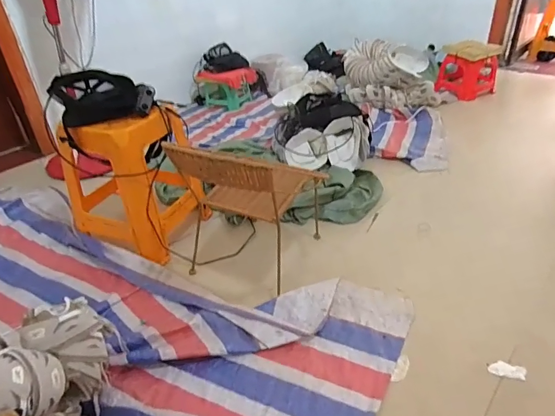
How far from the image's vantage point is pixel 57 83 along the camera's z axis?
1.16m

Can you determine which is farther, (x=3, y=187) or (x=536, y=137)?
(x=536, y=137)

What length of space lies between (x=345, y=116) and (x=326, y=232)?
61.6 centimetres

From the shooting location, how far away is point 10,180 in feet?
6.51

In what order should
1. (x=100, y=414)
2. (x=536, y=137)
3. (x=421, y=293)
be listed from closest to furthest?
(x=100, y=414) < (x=421, y=293) < (x=536, y=137)

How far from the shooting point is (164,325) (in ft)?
3.76

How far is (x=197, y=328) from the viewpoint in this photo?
112.4 centimetres

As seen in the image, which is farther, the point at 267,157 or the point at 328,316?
the point at 267,157

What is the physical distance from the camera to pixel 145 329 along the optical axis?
113.7cm

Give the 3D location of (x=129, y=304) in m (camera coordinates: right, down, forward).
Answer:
(-0.452, 0.295, 1.230)

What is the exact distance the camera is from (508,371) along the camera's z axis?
992 millimetres

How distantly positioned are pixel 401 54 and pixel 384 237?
152.4 cm

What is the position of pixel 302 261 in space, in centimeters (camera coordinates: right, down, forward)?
(8.5, 18.0, 135.6)

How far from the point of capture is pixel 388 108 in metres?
2.34

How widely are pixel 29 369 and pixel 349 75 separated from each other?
7.279ft

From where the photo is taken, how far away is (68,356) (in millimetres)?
816

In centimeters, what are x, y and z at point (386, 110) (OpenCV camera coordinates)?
(63.5, -56.5, 234.6)

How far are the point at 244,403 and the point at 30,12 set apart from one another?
6.381 ft

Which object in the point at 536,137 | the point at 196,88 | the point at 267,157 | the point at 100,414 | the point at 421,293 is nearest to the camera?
the point at 100,414

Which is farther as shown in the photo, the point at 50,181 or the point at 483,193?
the point at 50,181

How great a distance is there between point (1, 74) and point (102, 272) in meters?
1.26

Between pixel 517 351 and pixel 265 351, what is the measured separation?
25.69 inches

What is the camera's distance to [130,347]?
3.460ft
